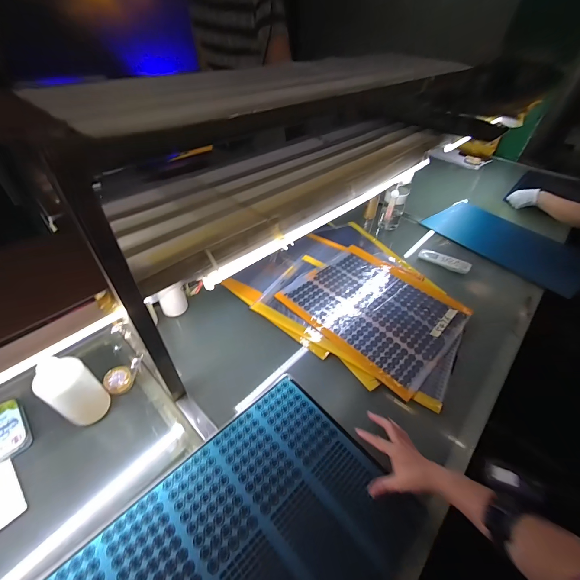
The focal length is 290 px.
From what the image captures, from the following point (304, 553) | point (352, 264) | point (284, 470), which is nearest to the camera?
point (304, 553)

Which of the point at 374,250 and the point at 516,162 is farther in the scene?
the point at 516,162

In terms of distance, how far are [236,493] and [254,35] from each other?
1.393m

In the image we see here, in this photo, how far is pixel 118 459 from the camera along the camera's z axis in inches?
24.90

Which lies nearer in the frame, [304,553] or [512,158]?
[304,553]

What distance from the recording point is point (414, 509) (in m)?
0.507

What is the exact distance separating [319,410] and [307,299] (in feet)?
1.037

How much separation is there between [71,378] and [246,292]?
448 millimetres

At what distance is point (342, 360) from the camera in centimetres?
70.0

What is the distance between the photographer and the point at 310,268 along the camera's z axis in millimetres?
937

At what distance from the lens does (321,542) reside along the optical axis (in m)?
0.468

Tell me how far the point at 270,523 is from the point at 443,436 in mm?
380

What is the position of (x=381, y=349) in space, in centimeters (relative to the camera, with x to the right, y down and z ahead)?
(23.0, 15.0, 72.0)

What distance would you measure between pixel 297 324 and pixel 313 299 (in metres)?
0.100

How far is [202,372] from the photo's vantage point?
2.814ft

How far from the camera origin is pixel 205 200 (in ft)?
1.990

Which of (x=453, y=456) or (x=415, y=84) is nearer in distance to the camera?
(x=453, y=456)

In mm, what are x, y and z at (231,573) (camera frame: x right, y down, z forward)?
(-87, 425, 432)

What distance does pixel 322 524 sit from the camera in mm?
484

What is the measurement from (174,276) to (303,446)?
0.401 meters

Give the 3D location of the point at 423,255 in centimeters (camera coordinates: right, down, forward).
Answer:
(48.0, -12.6, 103.8)

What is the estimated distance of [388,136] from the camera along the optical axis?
37.45 inches

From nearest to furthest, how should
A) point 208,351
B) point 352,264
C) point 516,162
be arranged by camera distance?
point 208,351, point 352,264, point 516,162
